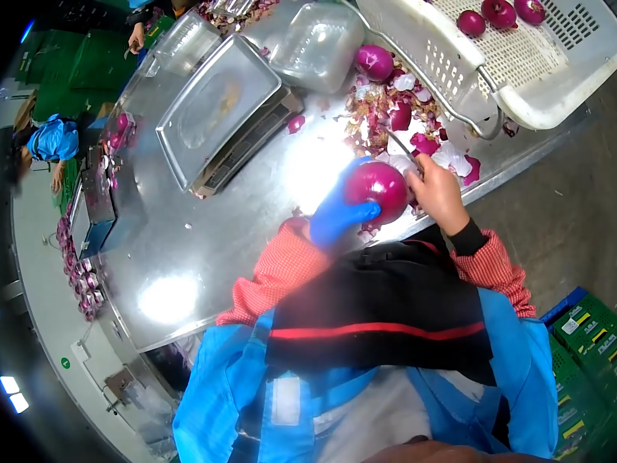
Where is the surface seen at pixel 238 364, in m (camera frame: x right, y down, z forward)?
(-0.069, 0.125, 0.193)

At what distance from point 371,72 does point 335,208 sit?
298 millimetres

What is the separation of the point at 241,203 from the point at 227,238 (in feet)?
0.37

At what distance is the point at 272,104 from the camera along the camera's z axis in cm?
42.6

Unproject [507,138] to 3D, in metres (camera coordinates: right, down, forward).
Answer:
(0.423, -0.203, 0.345)

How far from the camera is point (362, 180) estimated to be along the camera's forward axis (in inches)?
11.66

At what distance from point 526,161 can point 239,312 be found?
0.61 meters

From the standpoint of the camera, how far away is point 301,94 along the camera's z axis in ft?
1.57

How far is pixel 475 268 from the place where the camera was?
0.27 m

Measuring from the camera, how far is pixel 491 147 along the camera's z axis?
368mm

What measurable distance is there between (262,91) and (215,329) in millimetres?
420

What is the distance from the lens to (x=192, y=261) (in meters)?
0.70

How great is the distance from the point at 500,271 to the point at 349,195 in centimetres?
23.8

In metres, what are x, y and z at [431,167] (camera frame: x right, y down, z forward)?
(0.182, -0.096, 0.312)

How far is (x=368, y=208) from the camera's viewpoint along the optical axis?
284 mm

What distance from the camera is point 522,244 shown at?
92.3 centimetres

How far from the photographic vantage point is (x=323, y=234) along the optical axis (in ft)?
1.03
